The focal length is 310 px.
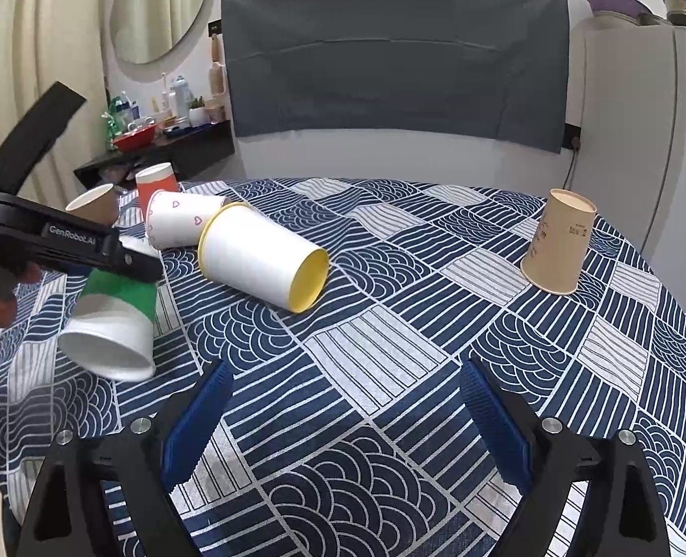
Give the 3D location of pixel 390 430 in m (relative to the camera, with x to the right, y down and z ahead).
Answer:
(0.027, 0.087, 0.158)

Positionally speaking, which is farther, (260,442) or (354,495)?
(260,442)

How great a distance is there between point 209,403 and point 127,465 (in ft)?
0.132

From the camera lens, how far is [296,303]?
0.230m

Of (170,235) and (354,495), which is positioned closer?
(354,495)

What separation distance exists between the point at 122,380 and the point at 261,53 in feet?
3.435

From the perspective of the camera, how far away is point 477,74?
0.711 m

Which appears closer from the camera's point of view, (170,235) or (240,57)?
(170,235)

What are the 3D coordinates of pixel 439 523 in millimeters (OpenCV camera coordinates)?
(48, 122, 110)

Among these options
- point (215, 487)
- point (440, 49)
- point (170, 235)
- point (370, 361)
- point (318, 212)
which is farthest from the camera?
point (440, 49)

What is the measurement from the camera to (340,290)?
10.26 inches

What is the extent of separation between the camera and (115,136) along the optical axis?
3.036 feet

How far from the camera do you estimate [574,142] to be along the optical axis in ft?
2.419

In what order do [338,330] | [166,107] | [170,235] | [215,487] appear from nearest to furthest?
[215,487] < [338,330] < [170,235] < [166,107]

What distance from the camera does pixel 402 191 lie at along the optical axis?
1.458 feet

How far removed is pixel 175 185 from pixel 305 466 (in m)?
0.379

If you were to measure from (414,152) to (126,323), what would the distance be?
954 millimetres

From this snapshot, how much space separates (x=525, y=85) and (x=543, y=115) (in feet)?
0.372

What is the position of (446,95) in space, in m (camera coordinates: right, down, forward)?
(0.317, -0.560, 0.776)

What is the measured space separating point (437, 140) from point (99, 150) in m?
1.378

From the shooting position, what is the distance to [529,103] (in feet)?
2.352

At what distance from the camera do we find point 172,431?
0.067 m

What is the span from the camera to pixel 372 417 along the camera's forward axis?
166mm
